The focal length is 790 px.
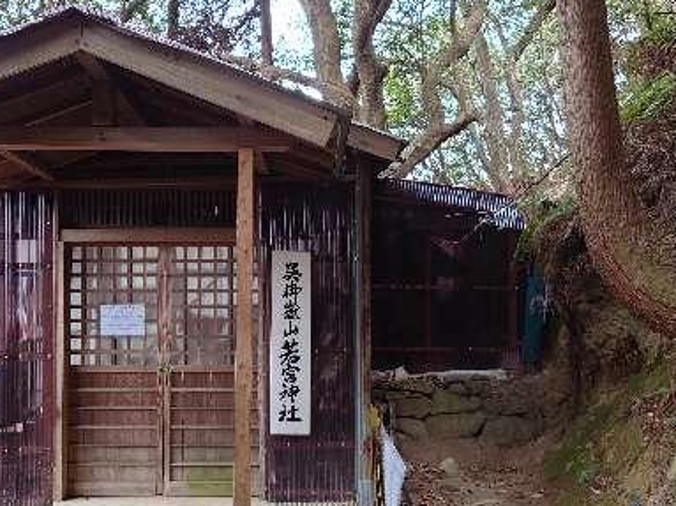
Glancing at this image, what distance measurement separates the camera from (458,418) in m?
9.90

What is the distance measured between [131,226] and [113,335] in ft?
3.53

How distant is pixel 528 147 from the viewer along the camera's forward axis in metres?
23.6

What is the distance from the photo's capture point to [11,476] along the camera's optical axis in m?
7.19

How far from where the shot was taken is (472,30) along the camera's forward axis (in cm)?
1253

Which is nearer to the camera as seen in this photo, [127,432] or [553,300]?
[127,432]

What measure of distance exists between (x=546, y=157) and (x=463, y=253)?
1225 cm

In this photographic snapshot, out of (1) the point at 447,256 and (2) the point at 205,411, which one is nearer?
(2) the point at 205,411

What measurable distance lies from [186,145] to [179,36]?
7689 mm

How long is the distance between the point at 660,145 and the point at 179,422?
212 inches

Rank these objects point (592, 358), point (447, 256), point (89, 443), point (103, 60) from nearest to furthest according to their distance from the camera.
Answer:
point (103, 60) < point (89, 443) < point (592, 358) < point (447, 256)

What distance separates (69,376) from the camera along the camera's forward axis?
7.44 meters

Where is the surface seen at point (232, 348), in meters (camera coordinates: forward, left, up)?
(7.53, 1.02, -0.92)

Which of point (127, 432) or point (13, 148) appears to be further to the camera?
point (127, 432)

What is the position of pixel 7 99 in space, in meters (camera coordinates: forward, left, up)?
(5.89, 2.51, 1.17)

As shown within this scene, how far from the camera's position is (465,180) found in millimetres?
24511

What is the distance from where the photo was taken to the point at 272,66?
1224cm

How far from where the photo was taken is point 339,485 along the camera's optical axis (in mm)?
7435

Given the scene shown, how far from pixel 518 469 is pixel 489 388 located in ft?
4.06

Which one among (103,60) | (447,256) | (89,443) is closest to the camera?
(103,60)

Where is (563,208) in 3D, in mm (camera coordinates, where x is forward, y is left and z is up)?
(9062, -2531, 493)

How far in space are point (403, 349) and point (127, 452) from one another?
4481mm

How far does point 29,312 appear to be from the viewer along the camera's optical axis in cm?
734
